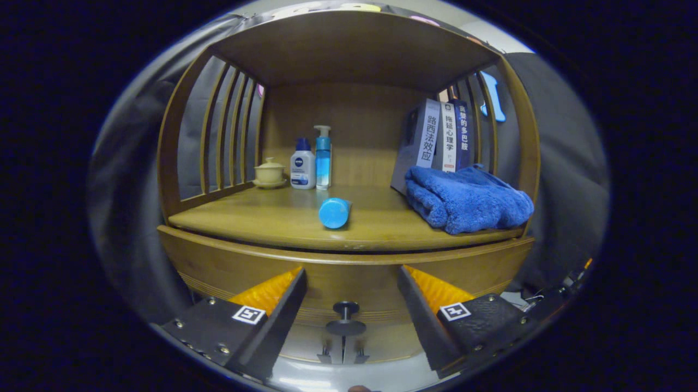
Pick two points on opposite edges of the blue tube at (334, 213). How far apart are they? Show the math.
True span ≈ 3.3 cm
Endpoints: (318, 212), (349, 215)
Apparent span = √((349 - 318)² + (215 - 212)²) = 31 px
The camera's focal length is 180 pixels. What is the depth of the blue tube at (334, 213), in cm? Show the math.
Distance from the camera = focal length · true span / apparent span = 180 · 3.3 / 31 = 19.2 cm
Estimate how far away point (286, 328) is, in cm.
7.5
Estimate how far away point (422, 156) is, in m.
0.340
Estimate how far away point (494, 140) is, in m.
0.239
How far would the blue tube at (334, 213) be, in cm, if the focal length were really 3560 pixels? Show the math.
Distance from the camera = focal length · true span / apparent span = 3560 · 3.3 / 31 = 379.0 cm
